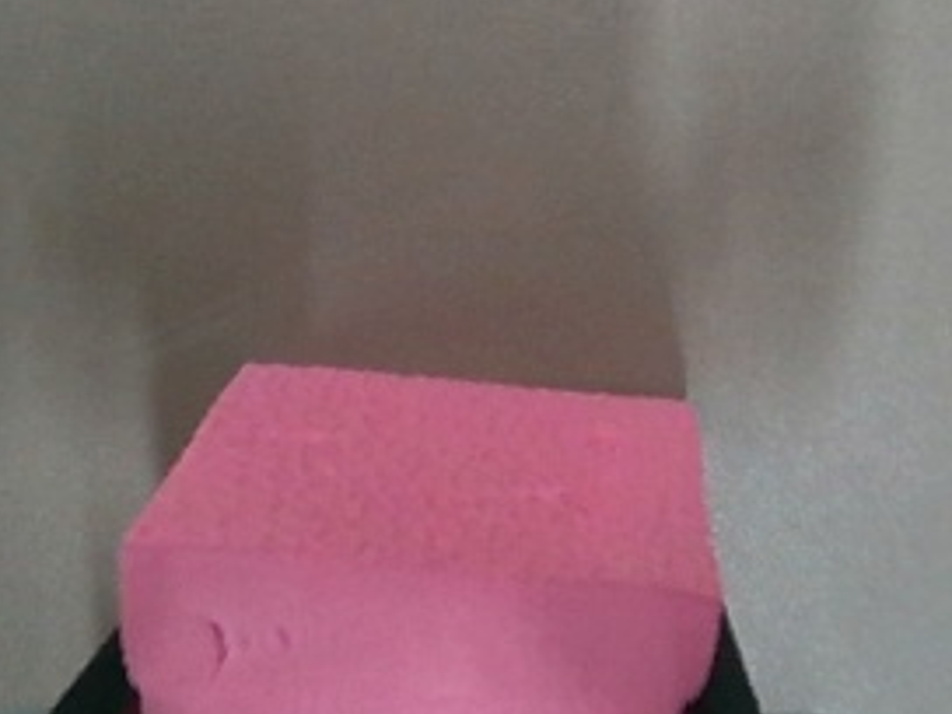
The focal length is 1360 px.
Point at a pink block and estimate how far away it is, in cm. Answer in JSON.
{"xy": [421, 603], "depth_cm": 12.7}
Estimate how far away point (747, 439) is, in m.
0.183
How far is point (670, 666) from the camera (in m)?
0.127
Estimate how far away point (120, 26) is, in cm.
17.3
